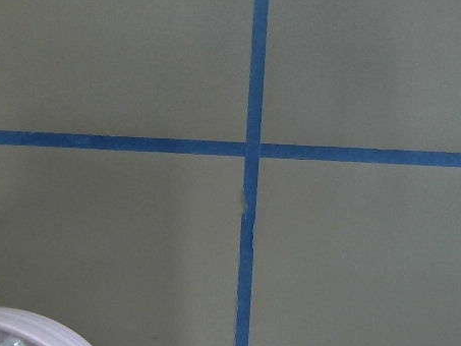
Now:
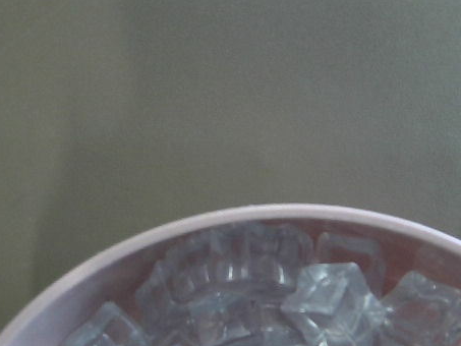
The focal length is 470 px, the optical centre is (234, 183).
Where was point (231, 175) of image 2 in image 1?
[11, 270]
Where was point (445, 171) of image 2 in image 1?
[146, 272]
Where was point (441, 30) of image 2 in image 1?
[142, 185]
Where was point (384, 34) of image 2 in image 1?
[107, 186]
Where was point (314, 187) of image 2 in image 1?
[64, 280]
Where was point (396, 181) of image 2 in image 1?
[115, 278]
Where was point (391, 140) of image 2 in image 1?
[112, 252]
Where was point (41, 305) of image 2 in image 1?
out of view
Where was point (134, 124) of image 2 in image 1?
out of view
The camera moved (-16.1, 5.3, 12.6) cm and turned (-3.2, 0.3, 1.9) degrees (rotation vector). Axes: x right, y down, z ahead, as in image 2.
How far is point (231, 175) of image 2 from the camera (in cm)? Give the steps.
Same point in image 1: (11, 270)
Lens distortion: small
With the camera's turn undone = (11, 270) rotated by (3.2, -0.3, -1.9) degrees = (13, 251)
Disparity in x = 13 - 231 = -218 px
Pixels from centre = 13 - 234 = -221 px
Depth = (focal length · move right - pixels from centre · move ahead) / disparity = (470 · (-16.1) - (-221) · 12.6) / (-218) = (-7567 - (-2784.6)) / (-218) = -4782.4 / (-218) = 21.9 cm
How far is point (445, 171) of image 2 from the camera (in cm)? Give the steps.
Same point in image 1: (146, 272)
Lens distortion: small
With the camera's turn undone = (146, 272) rotated by (3.2, -0.3, -1.9) degrees = (147, 248)
Disparity in x = 147 - 445 = -298 px
Pixels from centre = 147 - 234 = -87 px
Depth = (focal length · move right - pixels from centre · move ahead) / disparity = (470 · (-16.1) - (-87) · 12.6) / (-298) = (-7567 - (-1096.2)) / (-298) = -6470.8 / (-298) = 21.7 cm
